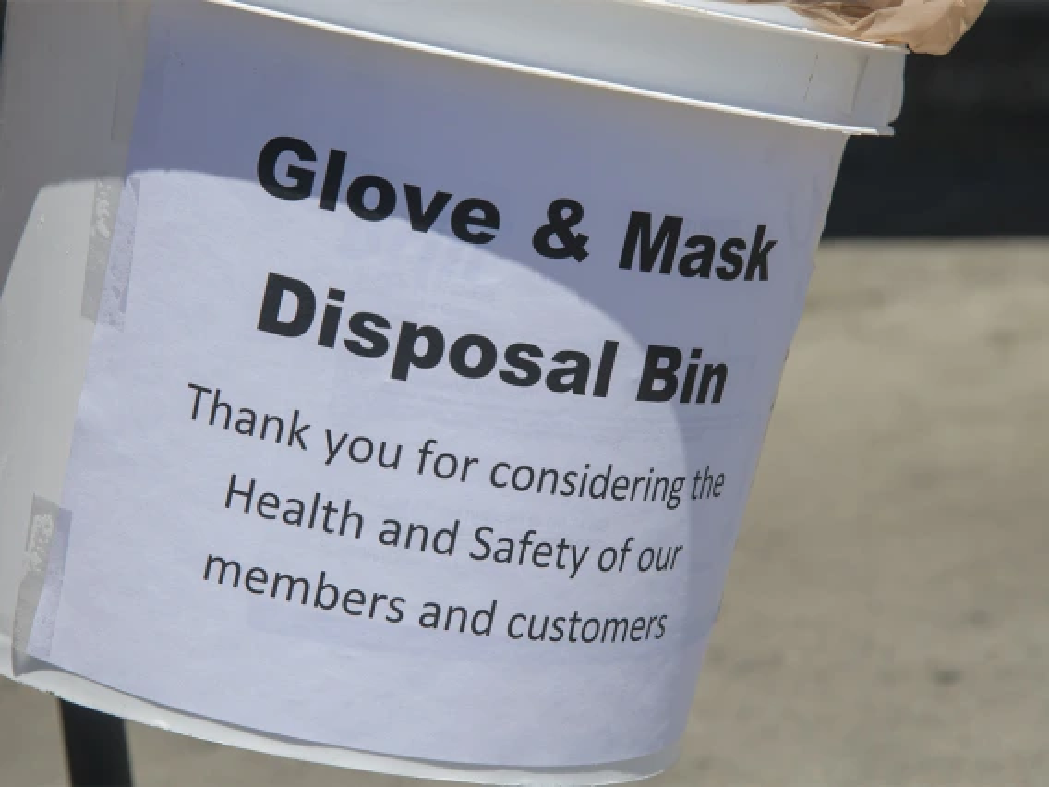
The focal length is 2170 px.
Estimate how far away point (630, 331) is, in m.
0.679
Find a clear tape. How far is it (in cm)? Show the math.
Pixel: (39, 582)
Endpoints: (26, 671), (52, 503)
Span in pixels = √((52 − 26)² + (671 − 503)²) = 170 px
Physical span ≈ 5.4 cm
Distance = focal length × physical span ÷ span in pixels = 2170 × 5.4 ÷ 170 = 68.9 cm
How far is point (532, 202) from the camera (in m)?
0.657
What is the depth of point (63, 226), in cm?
68.2
